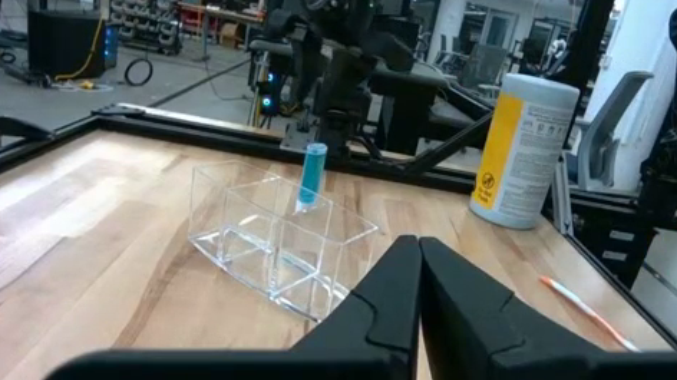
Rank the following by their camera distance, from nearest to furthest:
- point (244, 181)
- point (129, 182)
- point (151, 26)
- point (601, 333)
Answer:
point (601, 333) → point (129, 182) → point (244, 181) → point (151, 26)

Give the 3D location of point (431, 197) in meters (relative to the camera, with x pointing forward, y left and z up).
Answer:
(0.538, -0.109, -0.008)

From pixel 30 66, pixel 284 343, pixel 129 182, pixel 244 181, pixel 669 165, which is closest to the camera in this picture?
pixel 284 343

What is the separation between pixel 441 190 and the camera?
1.909ft

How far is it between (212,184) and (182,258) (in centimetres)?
12.0

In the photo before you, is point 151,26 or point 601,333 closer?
point 601,333

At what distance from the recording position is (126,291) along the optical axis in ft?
1.056

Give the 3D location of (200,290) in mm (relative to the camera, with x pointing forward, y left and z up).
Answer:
(335, 96, -70)

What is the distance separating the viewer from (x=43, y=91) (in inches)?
108.73

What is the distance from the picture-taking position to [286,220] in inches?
17.21

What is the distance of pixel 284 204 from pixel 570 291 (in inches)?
11.01

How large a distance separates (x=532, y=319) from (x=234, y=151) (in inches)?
20.69

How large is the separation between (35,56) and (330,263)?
138.53 inches

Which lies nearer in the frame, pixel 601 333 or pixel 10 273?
pixel 10 273

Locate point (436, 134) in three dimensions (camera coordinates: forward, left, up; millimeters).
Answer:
(764, -165, 94)

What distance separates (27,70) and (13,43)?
1.111 ft

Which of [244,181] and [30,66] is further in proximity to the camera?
[30,66]

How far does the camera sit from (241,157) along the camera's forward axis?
0.544 meters

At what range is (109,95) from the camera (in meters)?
2.911

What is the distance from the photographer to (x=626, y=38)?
108.95 inches

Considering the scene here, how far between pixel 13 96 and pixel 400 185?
2815 millimetres

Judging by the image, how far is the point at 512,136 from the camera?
0.515m

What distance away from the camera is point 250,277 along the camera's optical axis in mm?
356
